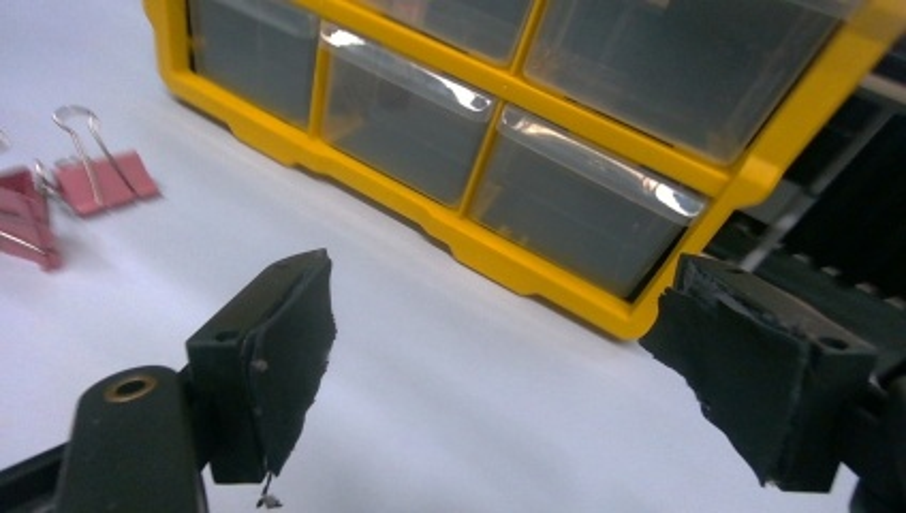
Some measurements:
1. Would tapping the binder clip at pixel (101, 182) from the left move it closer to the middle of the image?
yes
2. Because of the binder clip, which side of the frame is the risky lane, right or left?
left
